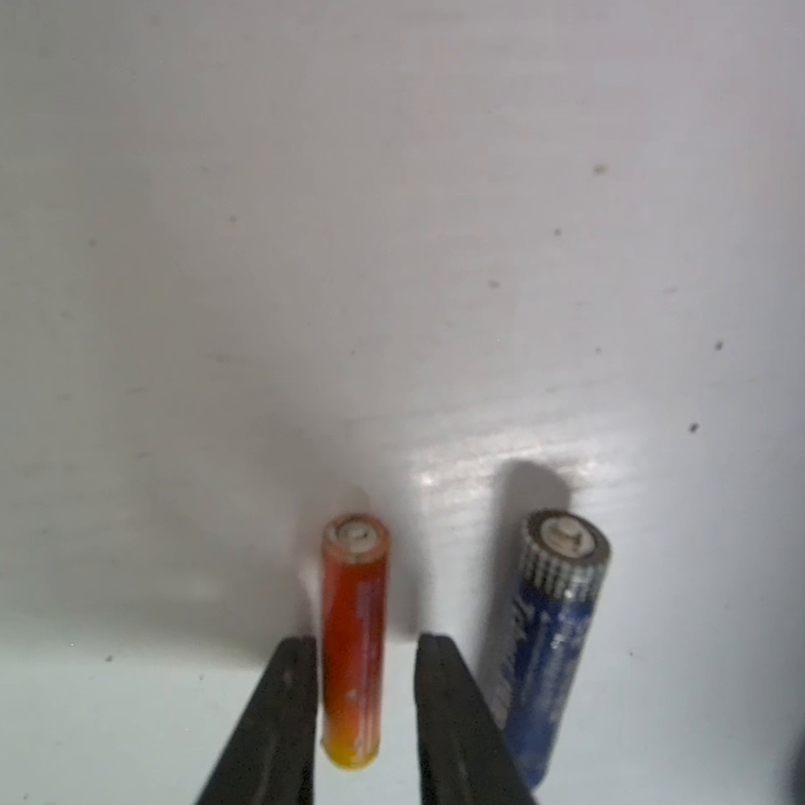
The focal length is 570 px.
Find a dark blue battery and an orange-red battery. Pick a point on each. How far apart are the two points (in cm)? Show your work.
Dark blue battery: pixel (551, 633), depth ~ 8.7 cm
Orange-red battery: pixel (354, 633), depth ~ 8.6 cm
Difference in the image plane ~ 3.0 cm
Depth difference = 8.7 - 8.6 = 0.1 cm
Distance = sqrt(difference in the image plane**2 + depth difference**2) = sqrt(3.0**2 + 0.1**2) = 3.0 cm
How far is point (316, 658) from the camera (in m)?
0.093
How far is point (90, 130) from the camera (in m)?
0.064
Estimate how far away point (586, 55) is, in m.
0.067
